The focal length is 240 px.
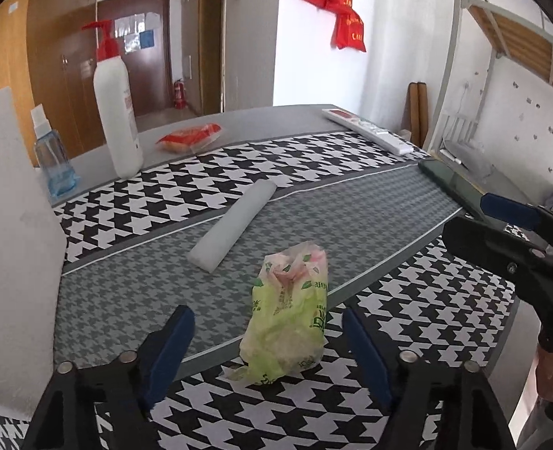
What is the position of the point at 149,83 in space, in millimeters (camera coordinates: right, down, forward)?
(-1796, -2092, 2689)

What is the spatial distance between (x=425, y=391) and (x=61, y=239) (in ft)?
0.865

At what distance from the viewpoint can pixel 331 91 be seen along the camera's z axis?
135.7cm

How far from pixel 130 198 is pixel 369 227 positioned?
236 millimetres

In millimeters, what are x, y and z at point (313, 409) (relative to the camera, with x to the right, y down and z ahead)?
(21, 95, 97)

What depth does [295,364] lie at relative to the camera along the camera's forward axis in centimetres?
9.3

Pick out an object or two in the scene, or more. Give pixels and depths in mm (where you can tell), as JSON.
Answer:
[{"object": "blue spray bottle", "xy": [53, 159]}, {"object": "cloth", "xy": [266, 409], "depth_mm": 96}]

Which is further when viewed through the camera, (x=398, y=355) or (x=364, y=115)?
(x=364, y=115)

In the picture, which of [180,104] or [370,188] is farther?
[180,104]

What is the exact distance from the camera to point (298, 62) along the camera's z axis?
44.31 inches

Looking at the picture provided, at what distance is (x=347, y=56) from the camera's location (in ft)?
3.998

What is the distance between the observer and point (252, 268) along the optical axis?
0.164 meters

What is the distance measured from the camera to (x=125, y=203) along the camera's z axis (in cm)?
20.9

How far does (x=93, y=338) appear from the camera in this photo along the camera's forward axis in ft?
0.357

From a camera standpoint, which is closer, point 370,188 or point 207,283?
point 207,283

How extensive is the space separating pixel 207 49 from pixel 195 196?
259.6cm

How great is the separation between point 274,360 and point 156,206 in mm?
179

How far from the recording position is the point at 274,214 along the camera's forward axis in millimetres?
208
